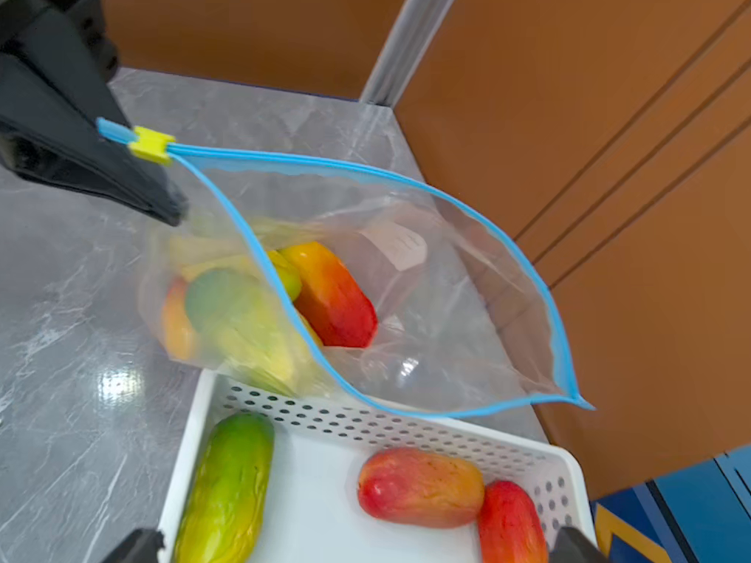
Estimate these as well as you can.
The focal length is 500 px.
Give the true size of the mango seen at (422, 488) along its longest axis. Tell me briefly. About 11.3 cm, I think.
